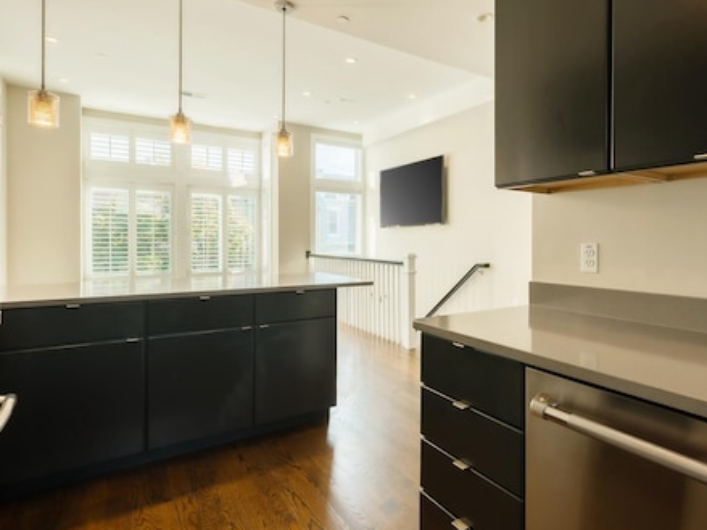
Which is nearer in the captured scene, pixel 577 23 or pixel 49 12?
pixel 577 23

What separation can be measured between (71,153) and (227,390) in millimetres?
4966

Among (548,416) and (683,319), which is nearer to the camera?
(548,416)

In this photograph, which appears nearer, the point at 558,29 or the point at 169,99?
the point at 558,29

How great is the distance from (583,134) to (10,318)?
257 centimetres

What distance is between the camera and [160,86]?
5.54m

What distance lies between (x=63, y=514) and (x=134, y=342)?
788 millimetres

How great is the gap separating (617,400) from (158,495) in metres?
2.26

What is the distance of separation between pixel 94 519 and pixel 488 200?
13.1 feet

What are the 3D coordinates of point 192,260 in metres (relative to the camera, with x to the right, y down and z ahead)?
(-2.46, -0.10, 7.48)

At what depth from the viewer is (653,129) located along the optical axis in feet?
3.88

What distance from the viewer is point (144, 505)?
2350 mm

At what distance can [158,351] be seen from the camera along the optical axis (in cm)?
262

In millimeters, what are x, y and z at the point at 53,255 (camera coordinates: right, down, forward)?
(-3714, -148, 6256)

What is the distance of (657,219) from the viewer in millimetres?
1480

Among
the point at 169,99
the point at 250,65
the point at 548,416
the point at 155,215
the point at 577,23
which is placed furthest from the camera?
the point at 155,215

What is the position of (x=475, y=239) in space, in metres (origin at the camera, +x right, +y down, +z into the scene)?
(1.38, -0.29, 4.87)

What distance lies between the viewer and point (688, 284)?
1396mm

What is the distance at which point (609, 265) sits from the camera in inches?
64.8

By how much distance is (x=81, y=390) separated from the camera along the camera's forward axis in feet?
8.10

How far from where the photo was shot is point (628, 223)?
1.57m

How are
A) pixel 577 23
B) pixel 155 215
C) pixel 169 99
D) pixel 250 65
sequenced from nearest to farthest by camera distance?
pixel 577 23 < pixel 250 65 < pixel 169 99 < pixel 155 215

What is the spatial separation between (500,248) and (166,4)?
3579 millimetres
